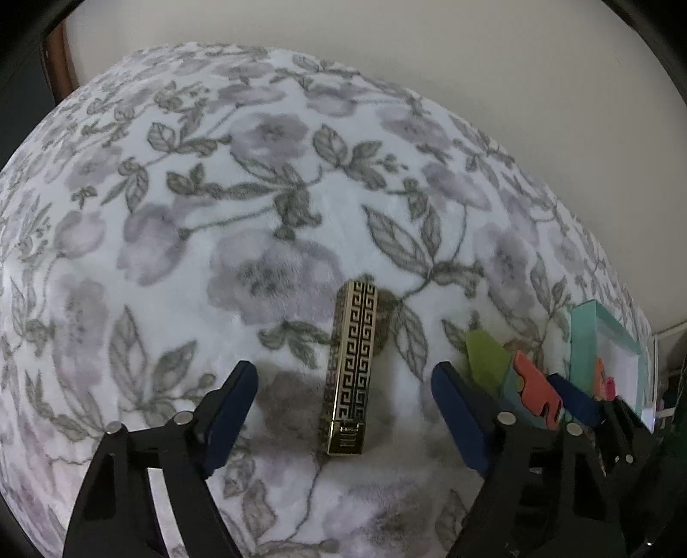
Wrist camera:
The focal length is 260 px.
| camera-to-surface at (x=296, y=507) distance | 0.10 meters. |
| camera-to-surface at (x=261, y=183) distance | 0.15 meters. |
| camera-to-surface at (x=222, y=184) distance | 0.15 meters. |
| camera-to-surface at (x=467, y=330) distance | 0.15 meters. |
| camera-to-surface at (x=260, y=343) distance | 0.12 meters. |
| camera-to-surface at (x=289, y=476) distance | 0.11 meters. |
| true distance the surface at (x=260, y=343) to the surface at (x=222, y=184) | 0.11 meters. |
